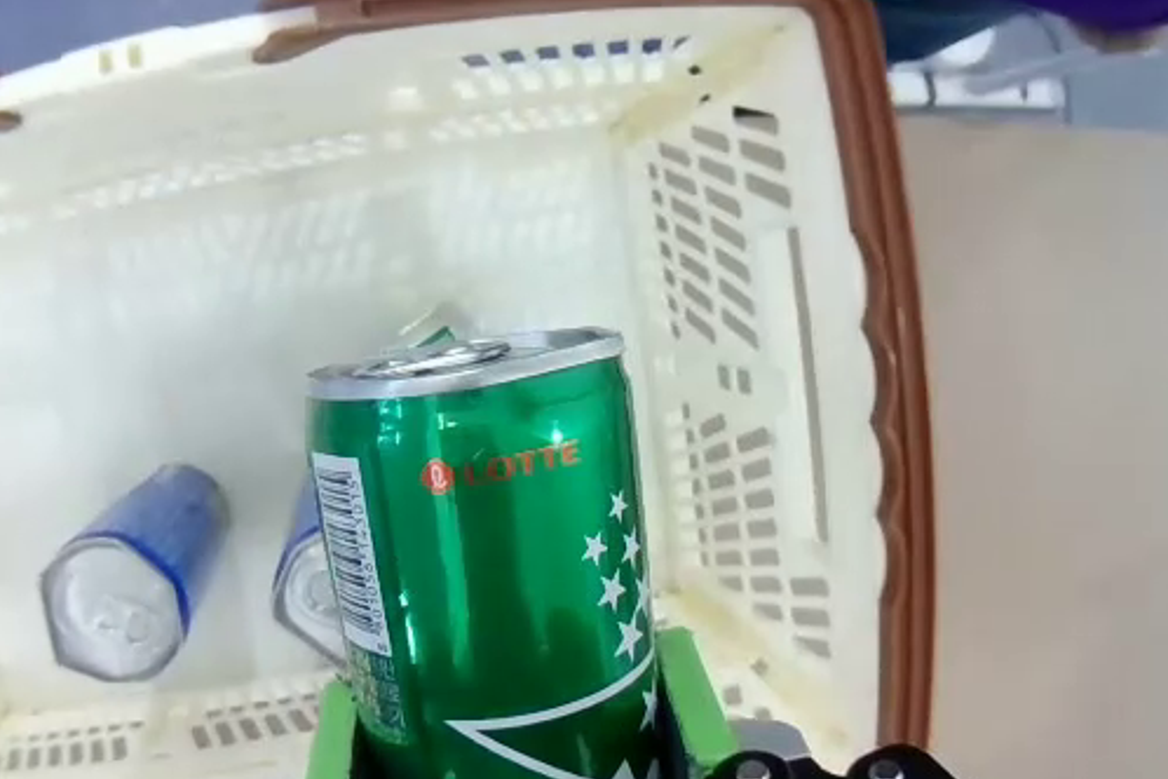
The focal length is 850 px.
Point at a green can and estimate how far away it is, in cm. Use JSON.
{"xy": [498, 634], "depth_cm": 10.6}
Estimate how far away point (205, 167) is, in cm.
32.1
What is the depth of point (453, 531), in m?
0.10
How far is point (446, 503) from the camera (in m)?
0.10
